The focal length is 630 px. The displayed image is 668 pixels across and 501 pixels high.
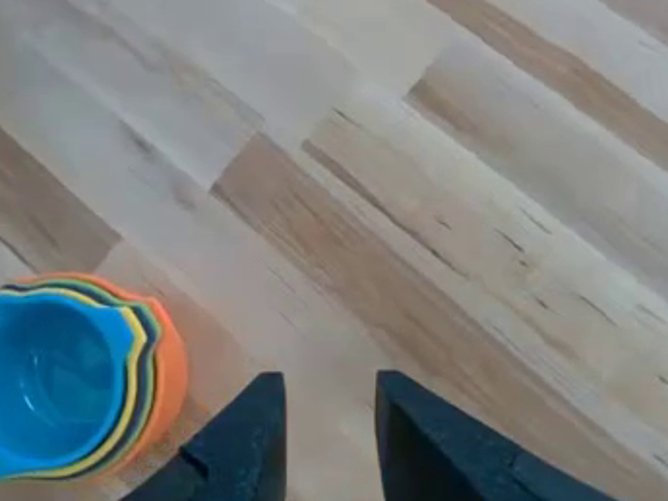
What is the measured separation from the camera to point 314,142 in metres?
0.302

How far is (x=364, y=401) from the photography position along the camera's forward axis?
11.14 inches

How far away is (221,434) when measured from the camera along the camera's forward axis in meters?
0.076

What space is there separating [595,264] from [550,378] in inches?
2.10

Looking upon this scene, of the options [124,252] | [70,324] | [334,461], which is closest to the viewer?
[70,324]

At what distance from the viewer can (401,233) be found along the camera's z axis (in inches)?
11.51

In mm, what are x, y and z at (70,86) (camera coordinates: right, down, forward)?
(-135, -84, 317)

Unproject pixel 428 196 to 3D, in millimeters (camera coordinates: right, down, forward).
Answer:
(42, -24, 294)

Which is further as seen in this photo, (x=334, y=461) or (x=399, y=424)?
(x=334, y=461)

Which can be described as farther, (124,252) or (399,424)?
(124,252)

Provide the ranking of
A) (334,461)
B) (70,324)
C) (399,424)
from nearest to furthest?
(399,424) → (70,324) → (334,461)

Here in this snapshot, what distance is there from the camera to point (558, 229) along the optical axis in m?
0.287

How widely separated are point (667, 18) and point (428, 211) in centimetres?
13.3

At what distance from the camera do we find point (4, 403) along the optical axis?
0.237 m

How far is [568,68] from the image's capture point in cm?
29.6

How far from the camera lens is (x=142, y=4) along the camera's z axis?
32.0 cm

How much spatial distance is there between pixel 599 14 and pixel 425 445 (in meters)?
0.276

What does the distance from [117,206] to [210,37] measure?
3.75 inches

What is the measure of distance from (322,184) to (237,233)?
4.6 cm

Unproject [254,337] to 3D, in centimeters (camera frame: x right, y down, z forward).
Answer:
(-3.7, 4.1, 29.1)

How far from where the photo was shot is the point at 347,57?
306mm

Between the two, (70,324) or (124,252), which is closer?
(70,324)

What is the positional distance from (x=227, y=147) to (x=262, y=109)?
0.025m
